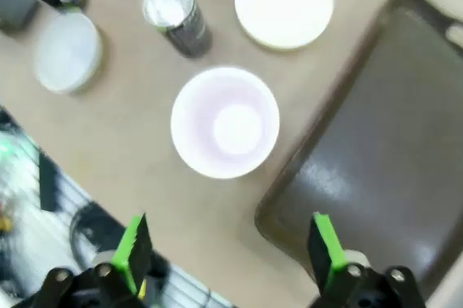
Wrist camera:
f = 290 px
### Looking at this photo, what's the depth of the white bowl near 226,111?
14.2in

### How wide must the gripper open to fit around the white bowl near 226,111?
3.9in

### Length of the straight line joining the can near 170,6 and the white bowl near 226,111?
5.8in

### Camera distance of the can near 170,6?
10.3in

